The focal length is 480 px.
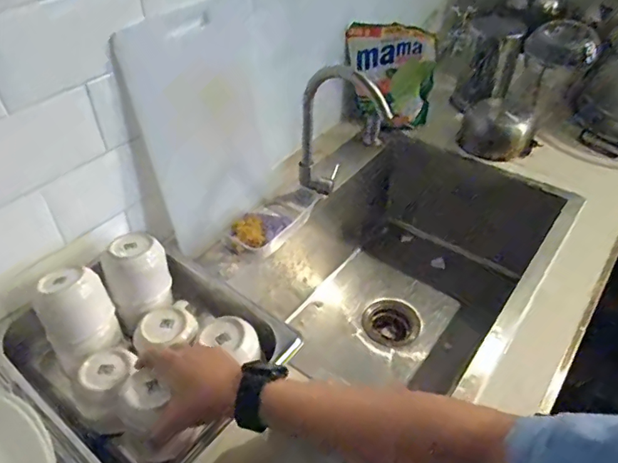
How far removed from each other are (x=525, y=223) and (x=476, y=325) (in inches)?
9.92

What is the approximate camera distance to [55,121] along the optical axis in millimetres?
556

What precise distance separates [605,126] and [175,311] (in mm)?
894

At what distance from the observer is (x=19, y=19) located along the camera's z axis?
0.475 meters

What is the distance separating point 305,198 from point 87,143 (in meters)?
0.380

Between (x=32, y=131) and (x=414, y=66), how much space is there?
0.715 meters

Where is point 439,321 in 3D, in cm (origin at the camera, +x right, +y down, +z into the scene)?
(30.2, 20.9, 113.9)

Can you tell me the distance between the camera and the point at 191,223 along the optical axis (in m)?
0.782

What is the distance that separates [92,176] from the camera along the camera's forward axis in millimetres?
630

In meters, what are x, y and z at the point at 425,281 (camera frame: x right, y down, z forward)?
(0.270, 0.118, 1.137)

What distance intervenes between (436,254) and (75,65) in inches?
32.63

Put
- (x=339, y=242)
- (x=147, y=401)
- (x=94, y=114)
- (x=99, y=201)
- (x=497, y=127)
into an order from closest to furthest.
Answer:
(x=147, y=401) < (x=94, y=114) < (x=99, y=201) < (x=497, y=127) < (x=339, y=242)

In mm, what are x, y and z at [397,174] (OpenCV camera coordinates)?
(190, -124, 1050)

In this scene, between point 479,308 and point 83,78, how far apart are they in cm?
91.6

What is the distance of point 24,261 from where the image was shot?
58.3 cm

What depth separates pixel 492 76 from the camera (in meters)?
1.151

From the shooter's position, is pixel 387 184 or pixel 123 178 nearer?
pixel 123 178

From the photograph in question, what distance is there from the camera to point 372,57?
0.979m

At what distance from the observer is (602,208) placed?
3.562ft

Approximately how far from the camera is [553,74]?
104.3 cm

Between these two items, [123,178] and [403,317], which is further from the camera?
[403,317]

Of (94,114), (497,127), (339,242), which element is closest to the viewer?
(94,114)

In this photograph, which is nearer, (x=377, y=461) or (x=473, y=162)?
(x=377, y=461)
